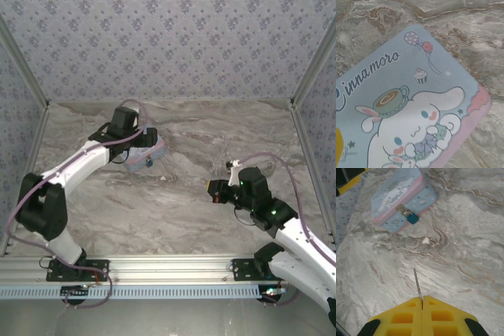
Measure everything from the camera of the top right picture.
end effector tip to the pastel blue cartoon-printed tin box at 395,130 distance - 3.4 inches
